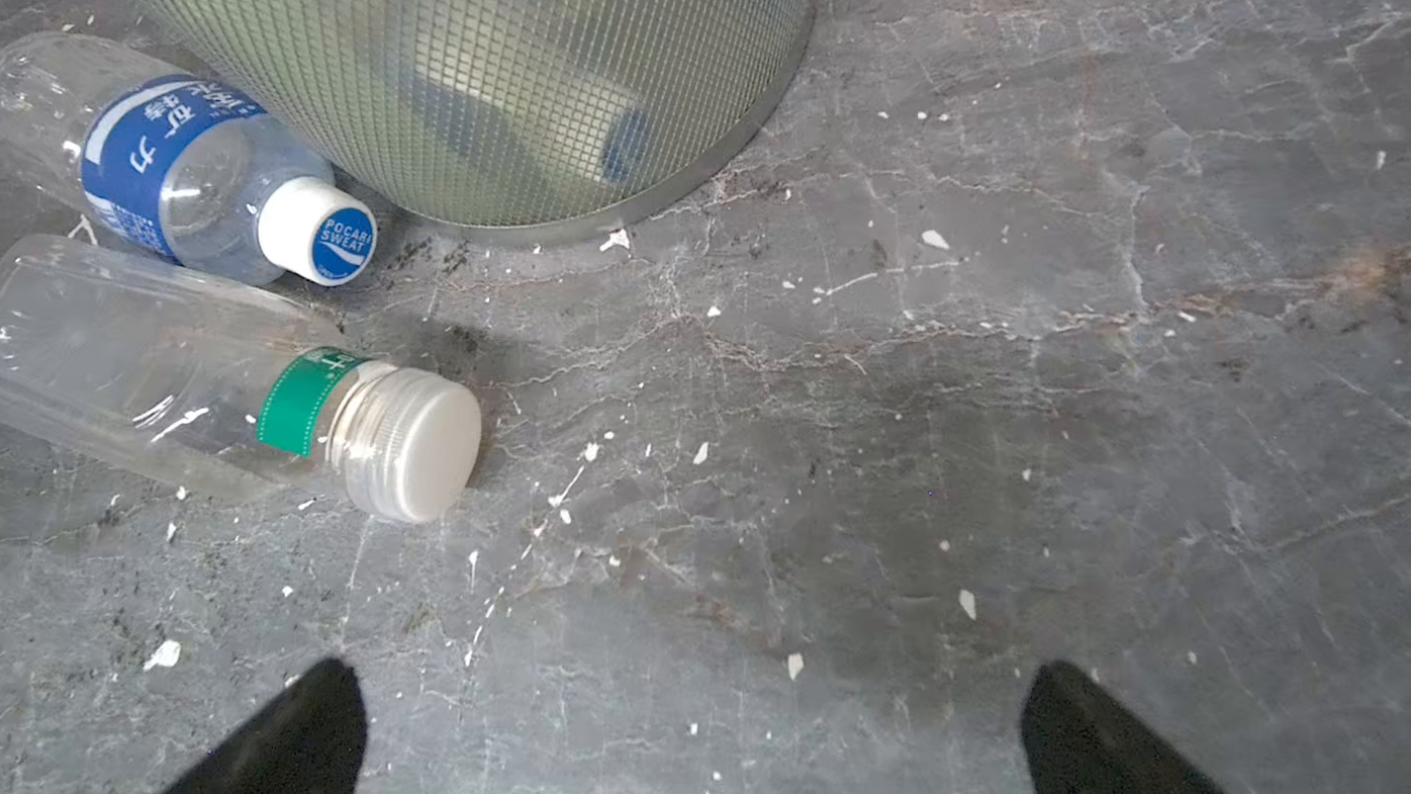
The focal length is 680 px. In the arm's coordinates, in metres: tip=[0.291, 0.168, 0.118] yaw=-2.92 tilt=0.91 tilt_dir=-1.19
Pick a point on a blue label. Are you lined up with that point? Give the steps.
Blue label: pixel (346, 240)
Going straight down, the gripper lands at: (762, 658)
Error right in the image ≈ -0.134 m
Error up in the image ≈ 0.121 m
Image right, in the arm's axes = (cos(yaw), sin(yaw)) = (cos(-2.92), sin(-2.92)) = (-0.976, -0.220)
Image up, in the arm's axes = (-sin(yaw), cos(yaw)) = (0.220, -0.976)
Move = error right × image right + error up × image up = -0.134 × (-0.976, -0.220) + 0.121 × (0.220, -0.976) = (0.157, -0.089) m
Target = tip + move = (0.291, 0.168) + (0.157, -0.089) = (0.448, 0.079) m
Length of the move = √(0.157² + (-0.089)²) = 0.180 m
Lined up (within 0.02 m)? 0.180 ≥ 0.02, so no
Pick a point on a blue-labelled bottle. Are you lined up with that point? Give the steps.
Blue-labelled bottle: pixel (144, 143)
Going straight down, the gripper lands at: (762, 658)
Error right in the image ≈ -0.190 m
Error up in the image ≈ 0.143 m
Image right, in the arm's axes = (cos(yaw), sin(yaw)) = (cos(-2.92), sin(-2.92)) = (-0.976, -0.220)
Image up, in the arm's axes = (-sin(yaw), cos(yaw)) = (0.220, -0.976)
Move = error right × image right + error up × image up = -0.190 × (-0.976, -0.220) + 0.143 × (0.220, -0.976) = (0.217, -0.098) m
Target = tip + move = (0.291, 0.168) + (0.217, -0.098) = (0.508, 0.070) m
Length of the move = √(0.217² + (-0.098)²) = 0.238 m
Lined up (within 0.02 m)? 0.238 ≥ 0.02, so no
